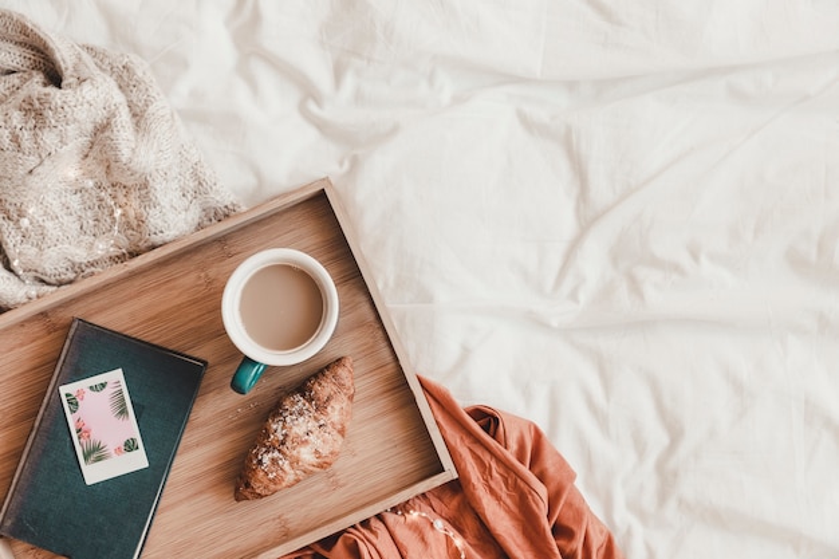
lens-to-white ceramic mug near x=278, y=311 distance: 932 millimeters.
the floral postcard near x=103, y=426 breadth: 54 millimeters.
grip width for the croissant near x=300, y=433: 63 millimeters.
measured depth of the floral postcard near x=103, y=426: 936 millimeters.
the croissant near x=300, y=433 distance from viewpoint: 914 millimeters.
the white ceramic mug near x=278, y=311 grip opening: 93 millimeters.
